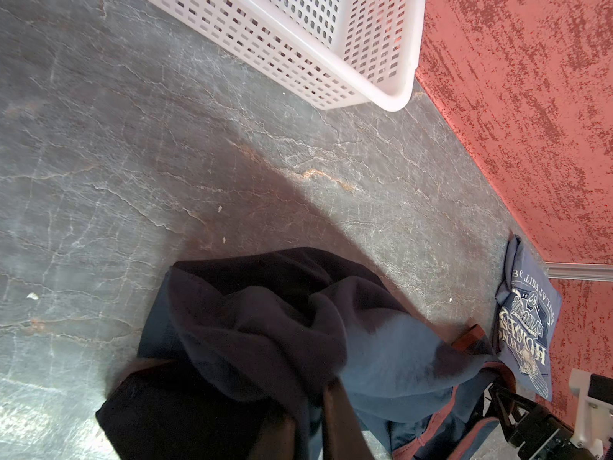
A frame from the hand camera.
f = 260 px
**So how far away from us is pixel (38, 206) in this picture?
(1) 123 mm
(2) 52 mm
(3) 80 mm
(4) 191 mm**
4

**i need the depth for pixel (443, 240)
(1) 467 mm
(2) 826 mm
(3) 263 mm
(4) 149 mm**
1

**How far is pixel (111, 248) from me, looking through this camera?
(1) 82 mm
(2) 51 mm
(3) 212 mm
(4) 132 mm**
3

